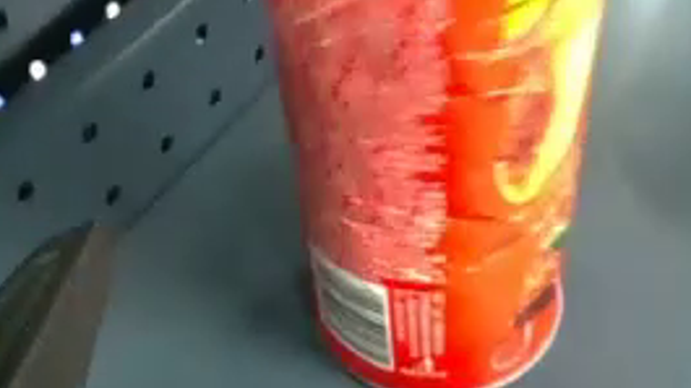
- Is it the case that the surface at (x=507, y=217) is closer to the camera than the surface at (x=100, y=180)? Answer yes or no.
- Yes
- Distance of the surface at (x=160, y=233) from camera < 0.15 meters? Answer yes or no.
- No
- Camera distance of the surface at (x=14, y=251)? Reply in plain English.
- It's about 0.230 meters away.
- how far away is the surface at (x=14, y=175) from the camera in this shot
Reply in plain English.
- 0.229 meters, roughly.
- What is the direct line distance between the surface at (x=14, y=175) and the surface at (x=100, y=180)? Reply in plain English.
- Around 0.027 meters.
